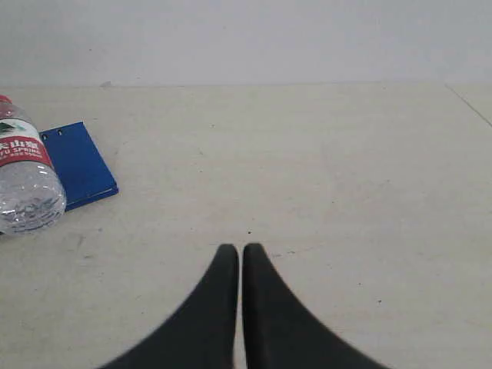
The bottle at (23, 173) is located 29.3 cm from the end effector's fingertips.
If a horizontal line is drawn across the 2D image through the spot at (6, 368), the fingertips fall above it.
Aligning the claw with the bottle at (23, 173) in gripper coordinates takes 19.2 cm left and 5.0 cm down.
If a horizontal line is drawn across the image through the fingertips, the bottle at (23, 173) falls above it.
